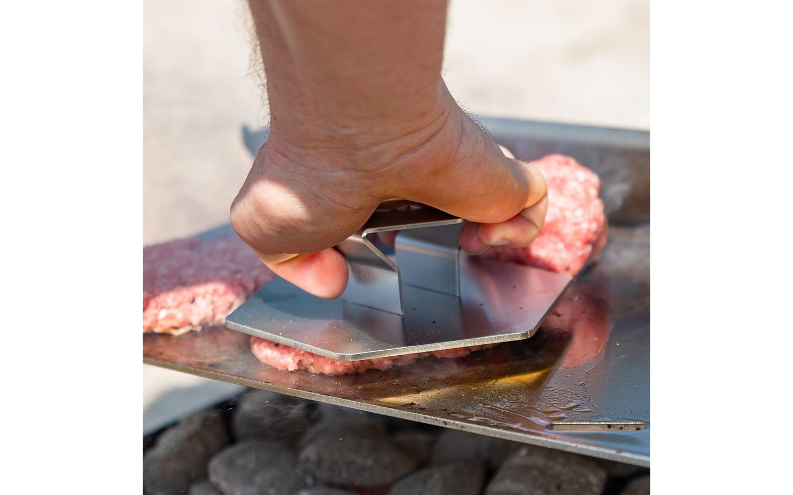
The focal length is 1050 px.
Operator: how far between the metal burger press at (407, 295) and the charcoal at (353, 452)
(A) 118 millimeters
(B) 79 millimeters
Robot: (B) 79 millimeters
Operator: I want to know how far the charcoal at (353, 452) is from the camera.
(A) 911 millimeters
(B) 248 millimeters
(C) 475 millimeters
(D) 1746 millimeters
Robot: (C) 475 millimeters
Operator: Check the length of the metal burger press at (407, 295).
(A) 752 millimeters
(B) 349 millimeters
(C) 162 millimeters
Robot: (C) 162 millimeters
Operator: Please estimate the real-world length of the charcoal at (353, 452), taking its longest visible dimension.
(A) 53 millimeters
(B) 250 millimeters
(C) 24 millimeters
(D) 115 millimeters
Robot: (A) 53 millimeters
